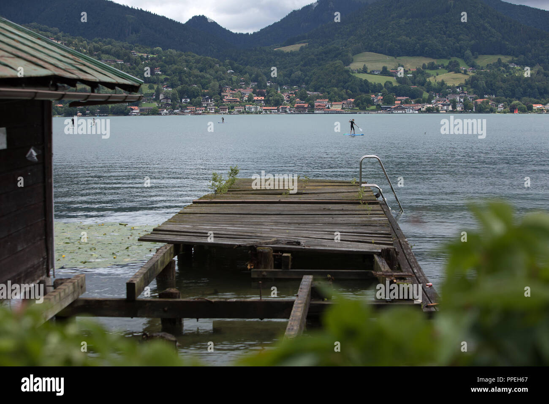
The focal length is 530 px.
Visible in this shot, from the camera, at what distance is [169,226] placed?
1346cm

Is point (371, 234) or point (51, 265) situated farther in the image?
point (371, 234)

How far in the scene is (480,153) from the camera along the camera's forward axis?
62.7m

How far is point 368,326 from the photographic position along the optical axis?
32.9 inches

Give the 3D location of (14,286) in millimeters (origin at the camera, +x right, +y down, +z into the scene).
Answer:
(-3317, 1079, 6719)

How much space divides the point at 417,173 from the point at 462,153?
70.9ft

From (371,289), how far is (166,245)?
4933 millimetres

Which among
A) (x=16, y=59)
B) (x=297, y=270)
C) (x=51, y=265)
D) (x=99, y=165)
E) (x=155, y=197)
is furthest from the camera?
(x=99, y=165)

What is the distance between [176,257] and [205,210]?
5.65ft

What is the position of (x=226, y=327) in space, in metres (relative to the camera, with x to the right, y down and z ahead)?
(-0.88, 2.34, 9.82)

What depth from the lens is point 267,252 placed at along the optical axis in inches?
465

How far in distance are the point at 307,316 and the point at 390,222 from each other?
907 centimetres

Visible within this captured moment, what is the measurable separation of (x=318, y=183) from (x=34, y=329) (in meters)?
21.4

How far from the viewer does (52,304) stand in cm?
711

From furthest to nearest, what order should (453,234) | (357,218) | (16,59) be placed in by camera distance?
(453,234)
(357,218)
(16,59)

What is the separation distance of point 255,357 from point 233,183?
21.5 metres

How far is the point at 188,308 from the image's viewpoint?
27.8 feet

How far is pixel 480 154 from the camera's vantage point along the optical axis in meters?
62.1

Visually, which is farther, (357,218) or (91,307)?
(357,218)

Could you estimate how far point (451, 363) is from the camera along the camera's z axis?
2.89 feet

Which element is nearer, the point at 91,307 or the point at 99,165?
the point at 91,307

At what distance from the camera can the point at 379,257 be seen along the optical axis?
11.5 metres

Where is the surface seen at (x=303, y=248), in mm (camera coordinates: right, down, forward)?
(631, 1023, 11672)
